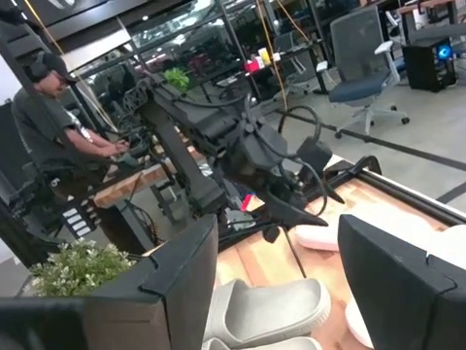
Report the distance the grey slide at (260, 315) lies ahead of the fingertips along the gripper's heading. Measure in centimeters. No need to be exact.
25
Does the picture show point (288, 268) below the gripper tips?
yes
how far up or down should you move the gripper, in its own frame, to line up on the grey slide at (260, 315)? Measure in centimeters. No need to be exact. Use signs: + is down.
29
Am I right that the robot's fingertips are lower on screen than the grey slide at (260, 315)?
no
